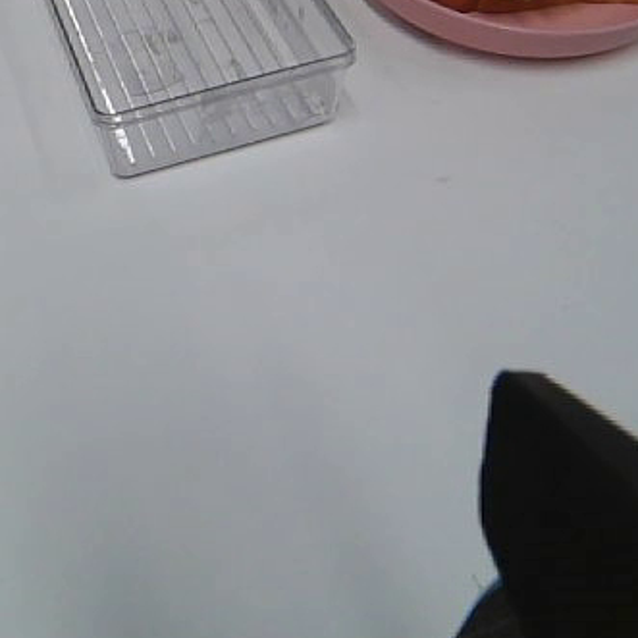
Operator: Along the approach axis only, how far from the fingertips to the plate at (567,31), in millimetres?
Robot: 391 millimetres
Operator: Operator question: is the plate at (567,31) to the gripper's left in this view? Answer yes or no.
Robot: No
